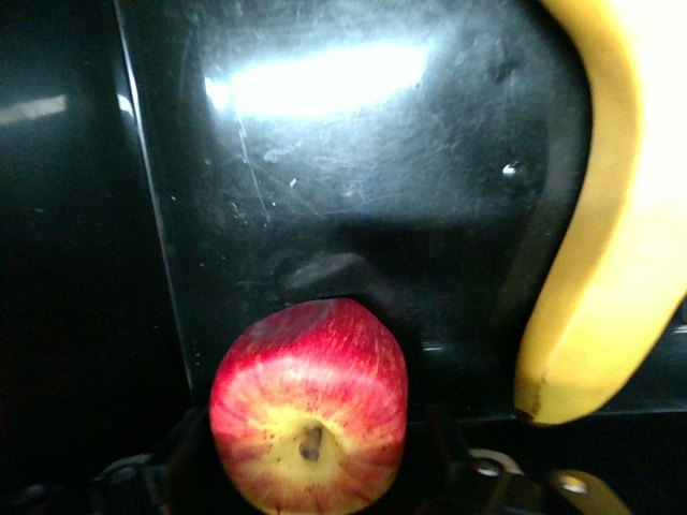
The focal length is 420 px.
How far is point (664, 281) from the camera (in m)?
0.14
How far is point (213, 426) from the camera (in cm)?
12.7
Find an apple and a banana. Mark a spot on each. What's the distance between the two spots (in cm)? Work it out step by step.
Apple: at (308, 396), depth ≈ 11.8 cm
Banana: at (614, 289), depth ≈ 13.9 cm
Gap in the image plane ≈ 10.5 cm
Depth gap = 13.9 - 11.8 = 2.1 cm
Distance = √(gap in the image plane² + depth gap²) = √(10.5² + 2.1²) = 10.7 cm
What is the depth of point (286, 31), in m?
0.16
